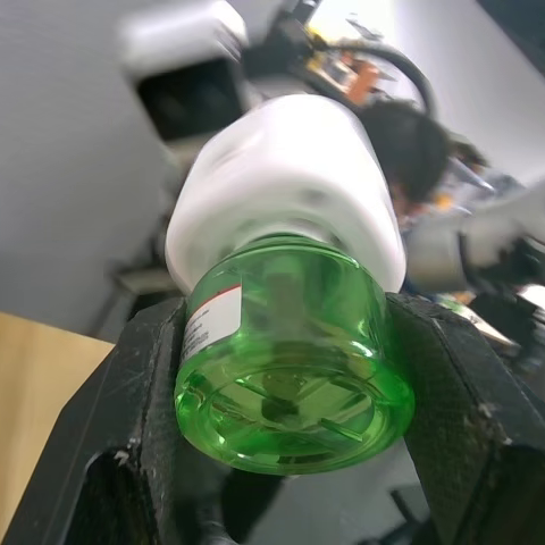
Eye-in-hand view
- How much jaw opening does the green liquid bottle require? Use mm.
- 40 mm.
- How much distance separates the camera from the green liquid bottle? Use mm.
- 70 mm.
